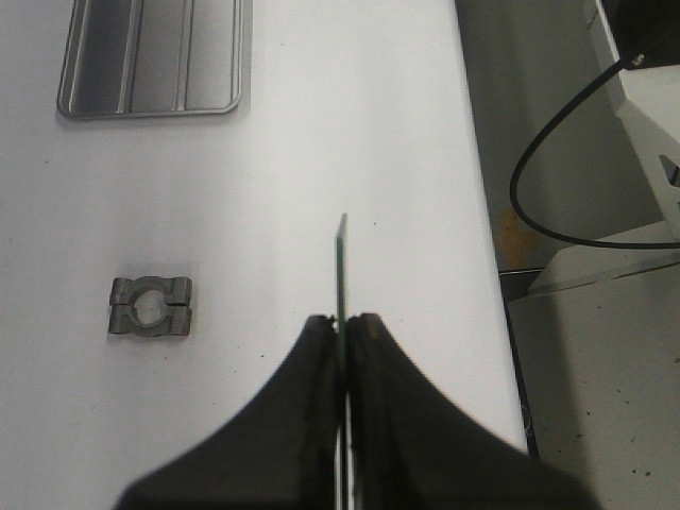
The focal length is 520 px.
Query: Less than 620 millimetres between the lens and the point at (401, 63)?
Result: Yes.
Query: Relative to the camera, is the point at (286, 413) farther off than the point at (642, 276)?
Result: No.
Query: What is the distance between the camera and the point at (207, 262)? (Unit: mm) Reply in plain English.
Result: The point at (207, 262) sits 373 millimetres from the camera.
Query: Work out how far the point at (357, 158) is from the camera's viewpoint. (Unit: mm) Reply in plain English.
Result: In camera coordinates, the point at (357, 158) has a depth of 399 millimetres.
